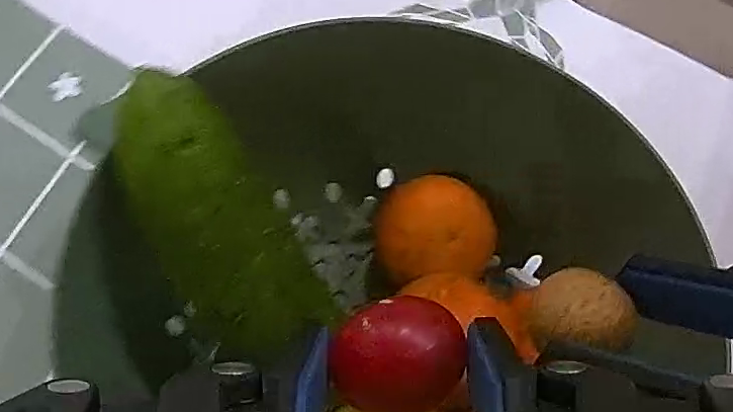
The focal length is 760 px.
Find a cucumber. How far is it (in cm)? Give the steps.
Location: (211, 212)
Opposite edges: (150, 247), (266, 180)
Size in pixels = √((266 − 150)² + (247 − 180)²) = 134 px
Physical size ≈ 3.7 cm
Depth = focal length × physical size / size in pixels = 760 × 3.7 / 134 = 21.0 cm
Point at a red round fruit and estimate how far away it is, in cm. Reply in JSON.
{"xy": [398, 355], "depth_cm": 13.8}
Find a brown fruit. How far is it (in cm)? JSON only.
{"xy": [580, 308], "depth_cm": 17.0}
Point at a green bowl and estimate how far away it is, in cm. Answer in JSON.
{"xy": [454, 55], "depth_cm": 25.1}
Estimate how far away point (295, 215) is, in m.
0.292
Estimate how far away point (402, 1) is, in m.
0.352
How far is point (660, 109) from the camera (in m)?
0.350
